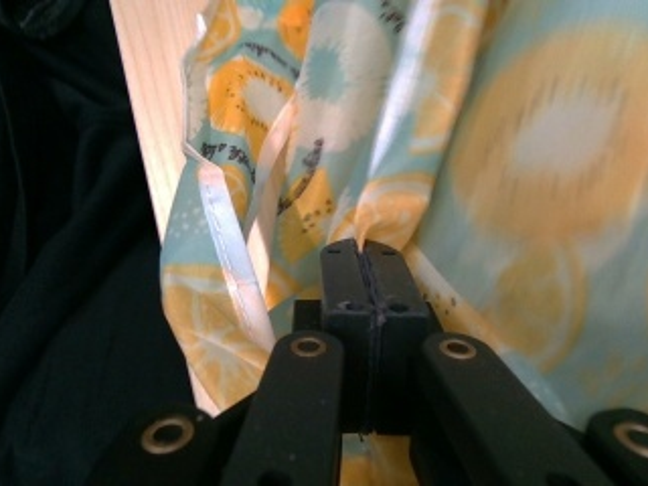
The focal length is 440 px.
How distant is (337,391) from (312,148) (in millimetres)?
91

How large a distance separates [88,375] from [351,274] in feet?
0.58

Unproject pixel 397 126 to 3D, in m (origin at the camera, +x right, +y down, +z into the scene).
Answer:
(0.020, -0.032, 0.121)

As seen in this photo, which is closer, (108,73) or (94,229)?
(94,229)

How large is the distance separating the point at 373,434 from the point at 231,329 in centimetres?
4.1

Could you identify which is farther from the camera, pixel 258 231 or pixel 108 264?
pixel 108 264

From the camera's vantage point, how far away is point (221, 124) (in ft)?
0.42

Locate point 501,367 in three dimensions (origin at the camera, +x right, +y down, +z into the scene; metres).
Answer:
(0.026, 0.018, 0.066)

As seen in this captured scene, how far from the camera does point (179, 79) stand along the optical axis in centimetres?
18.6

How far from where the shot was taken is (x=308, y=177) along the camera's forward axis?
0.14 m

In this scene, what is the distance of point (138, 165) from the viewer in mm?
242

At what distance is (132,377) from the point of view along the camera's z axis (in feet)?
0.68

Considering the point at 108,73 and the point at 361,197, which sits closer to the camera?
the point at 361,197

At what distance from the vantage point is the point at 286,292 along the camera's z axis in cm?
13.0

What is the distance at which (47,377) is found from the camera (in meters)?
0.21

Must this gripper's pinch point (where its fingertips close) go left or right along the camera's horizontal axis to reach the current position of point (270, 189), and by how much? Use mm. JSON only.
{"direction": "left", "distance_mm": 23}

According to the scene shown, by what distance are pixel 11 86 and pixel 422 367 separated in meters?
0.27

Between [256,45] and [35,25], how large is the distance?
19.7 cm

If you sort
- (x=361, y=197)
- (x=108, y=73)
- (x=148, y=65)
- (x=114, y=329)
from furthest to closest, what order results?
(x=108, y=73) > (x=114, y=329) > (x=148, y=65) > (x=361, y=197)

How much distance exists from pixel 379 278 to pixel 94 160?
215mm

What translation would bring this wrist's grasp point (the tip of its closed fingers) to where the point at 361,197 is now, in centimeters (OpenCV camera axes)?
(0.4, -1.9, 0.5)

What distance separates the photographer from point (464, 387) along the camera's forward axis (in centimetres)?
6.1

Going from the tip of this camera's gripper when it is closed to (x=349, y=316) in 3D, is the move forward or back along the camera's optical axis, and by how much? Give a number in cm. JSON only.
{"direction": "back", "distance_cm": 3.5}

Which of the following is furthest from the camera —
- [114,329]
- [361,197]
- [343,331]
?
[114,329]

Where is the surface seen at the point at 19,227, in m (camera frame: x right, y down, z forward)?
(-0.154, -0.008, 0.217)

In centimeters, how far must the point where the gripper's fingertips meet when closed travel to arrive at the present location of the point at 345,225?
1.3

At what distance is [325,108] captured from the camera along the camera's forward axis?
0.445 feet
